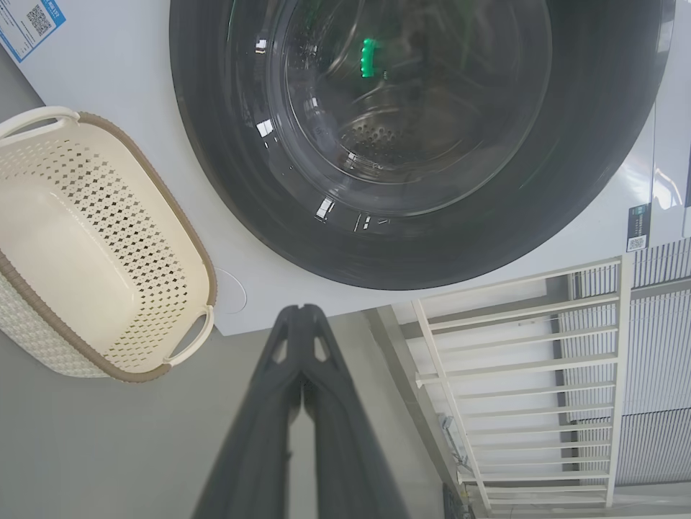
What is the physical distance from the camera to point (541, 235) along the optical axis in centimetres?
41.1

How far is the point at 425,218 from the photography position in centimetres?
43.2

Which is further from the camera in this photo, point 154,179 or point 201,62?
point 154,179

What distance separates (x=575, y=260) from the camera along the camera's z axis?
47.4 cm

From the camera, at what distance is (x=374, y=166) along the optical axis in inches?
17.82

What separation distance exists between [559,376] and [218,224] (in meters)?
1.650

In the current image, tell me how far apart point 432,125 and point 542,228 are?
16.8 cm

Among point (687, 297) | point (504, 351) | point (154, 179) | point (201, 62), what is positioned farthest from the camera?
point (504, 351)

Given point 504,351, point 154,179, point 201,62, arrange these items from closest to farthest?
point 201,62
point 154,179
point 504,351

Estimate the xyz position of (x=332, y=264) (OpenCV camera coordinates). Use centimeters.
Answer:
(-1.7, 0.8, 45.2)

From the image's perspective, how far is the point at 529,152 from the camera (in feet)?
1.262

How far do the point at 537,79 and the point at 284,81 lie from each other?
0.267 m

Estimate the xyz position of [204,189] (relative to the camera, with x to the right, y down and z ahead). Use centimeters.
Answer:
(-19.1, -9.5, 46.0)

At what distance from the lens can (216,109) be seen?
1.191ft

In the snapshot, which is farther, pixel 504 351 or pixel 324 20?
pixel 504 351

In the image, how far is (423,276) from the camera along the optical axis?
17.87 inches

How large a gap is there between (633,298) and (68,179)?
158.4cm

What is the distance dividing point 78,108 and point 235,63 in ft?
0.781

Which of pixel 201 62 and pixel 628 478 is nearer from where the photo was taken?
pixel 201 62

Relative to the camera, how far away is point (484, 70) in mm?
378

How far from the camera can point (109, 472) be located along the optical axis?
1.326ft

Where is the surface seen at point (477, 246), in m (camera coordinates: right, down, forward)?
(0.154, -0.014, 0.430)

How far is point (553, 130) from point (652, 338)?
137.8 centimetres
